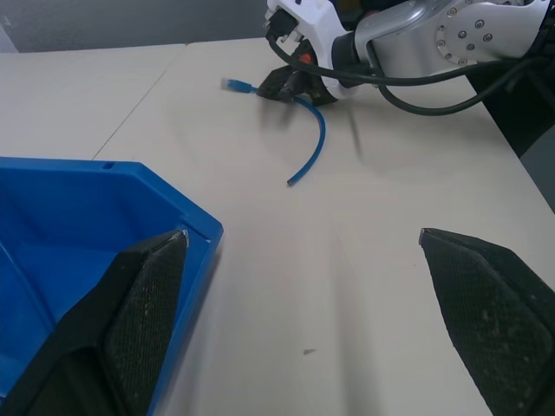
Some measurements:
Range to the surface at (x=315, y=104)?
~38.4 centimetres
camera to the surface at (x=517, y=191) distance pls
~28.5 centimetres
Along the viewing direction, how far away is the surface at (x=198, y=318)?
~22.8 centimetres
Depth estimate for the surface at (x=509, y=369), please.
~6.4 centimetres
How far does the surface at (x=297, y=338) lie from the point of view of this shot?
~21.3 centimetres
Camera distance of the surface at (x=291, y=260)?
~25.4 centimetres
